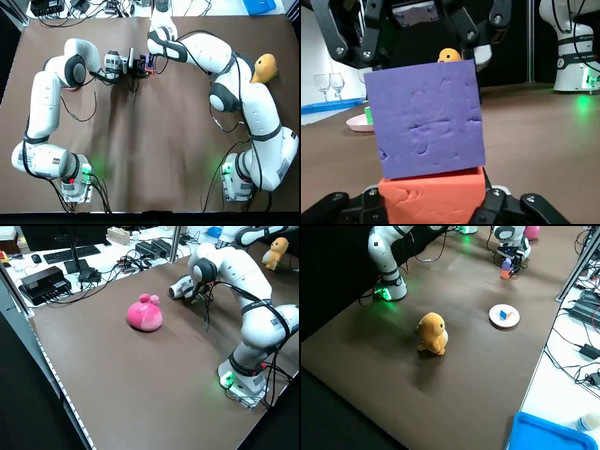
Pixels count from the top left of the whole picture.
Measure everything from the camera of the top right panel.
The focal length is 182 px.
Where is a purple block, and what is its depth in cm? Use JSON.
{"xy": [424, 121], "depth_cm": 9.0}
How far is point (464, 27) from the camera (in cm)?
14.2
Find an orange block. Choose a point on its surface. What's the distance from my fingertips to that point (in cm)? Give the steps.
Where the fingertips would meet: pixel (441, 173), depth ≈ 15.6 cm
Orange block: pixel (432, 198), depth ≈ 9.7 cm
Forward = object depth - fingertip depth = 9.7 - 15.6 = -5.9 cm
Right of the fingertips ≈ -0.2 cm
Down from the fingertips ≈ -0.5 cm
Straight-line distance = √(forward² + right² + down²) = √((-5.9)² + (-0.2)² + (-0.5)²) = 5.9 cm
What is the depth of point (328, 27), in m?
0.130
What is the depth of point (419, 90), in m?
0.089
